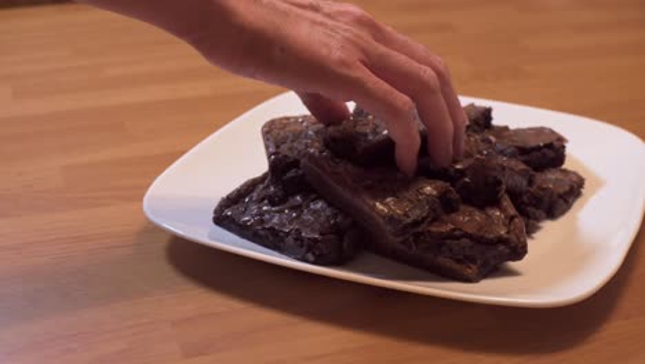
- Tell me how long the stack of brownie located at (396, 207) is, end to end. (in inches)
- 6.5 inches
- Check the length of the brownie slice located at (421, 219). (in inches)
- 4.1 inches
